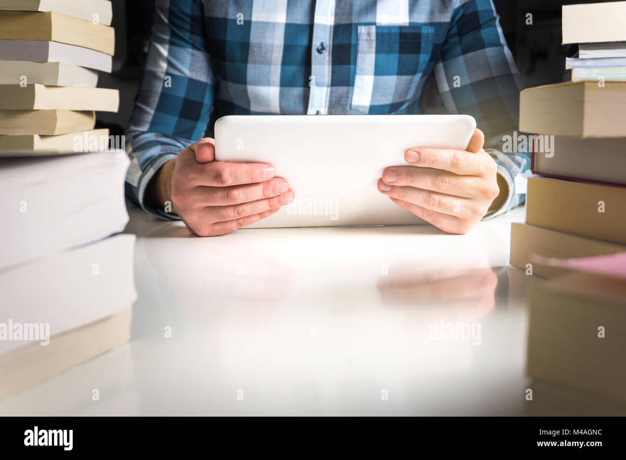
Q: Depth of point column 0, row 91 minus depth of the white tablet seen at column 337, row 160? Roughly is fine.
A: 0.14 m
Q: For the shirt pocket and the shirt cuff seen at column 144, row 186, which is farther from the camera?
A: the shirt pocket
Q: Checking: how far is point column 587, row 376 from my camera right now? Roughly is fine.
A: 0.42 m
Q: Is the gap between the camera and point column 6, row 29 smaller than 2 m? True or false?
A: true
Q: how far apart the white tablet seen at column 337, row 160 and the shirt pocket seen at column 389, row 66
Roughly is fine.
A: 0.37 m
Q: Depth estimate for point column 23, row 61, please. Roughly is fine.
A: 0.78 m
